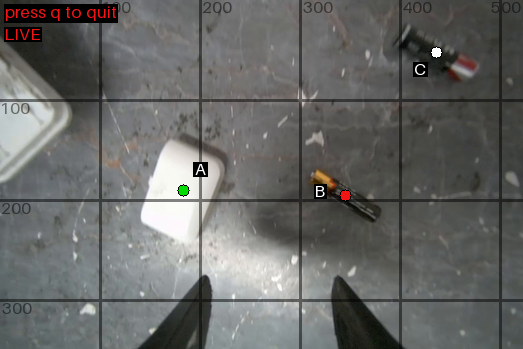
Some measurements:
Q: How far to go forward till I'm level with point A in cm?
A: 4.0 cm more.
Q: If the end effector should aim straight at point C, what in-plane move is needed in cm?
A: You'd go 8.8 cm to the right and 9.3 cm up.
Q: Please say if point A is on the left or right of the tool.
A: Easy: left.
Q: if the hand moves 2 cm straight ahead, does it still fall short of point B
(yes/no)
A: Yes.
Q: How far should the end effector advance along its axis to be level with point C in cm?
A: 5.7 cm in the pointing direction.
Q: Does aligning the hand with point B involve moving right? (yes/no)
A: Yes.
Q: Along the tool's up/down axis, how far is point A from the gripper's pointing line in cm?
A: A correction of 2.5 cm up.
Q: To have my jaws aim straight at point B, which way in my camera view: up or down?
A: I'd say up.
